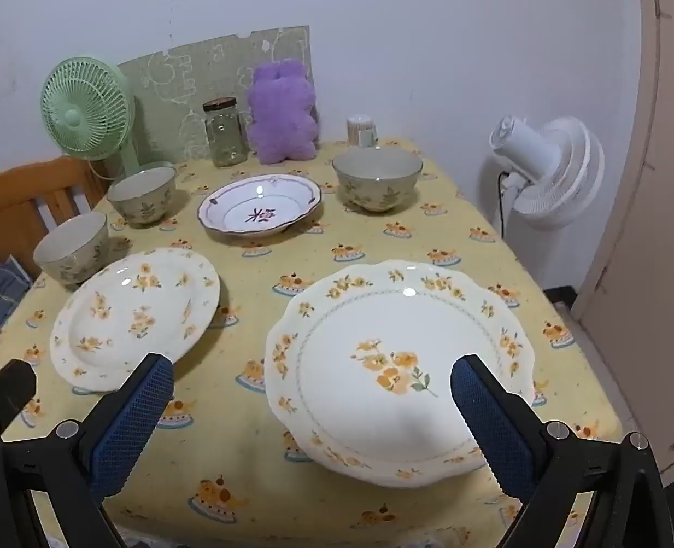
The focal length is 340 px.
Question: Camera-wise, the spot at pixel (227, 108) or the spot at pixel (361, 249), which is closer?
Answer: the spot at pixel (361, 249)

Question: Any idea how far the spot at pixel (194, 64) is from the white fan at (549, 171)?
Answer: 32.1 inches

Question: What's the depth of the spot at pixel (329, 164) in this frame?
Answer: 24.5 inches

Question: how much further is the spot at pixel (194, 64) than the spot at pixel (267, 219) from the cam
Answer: 4.7 inches

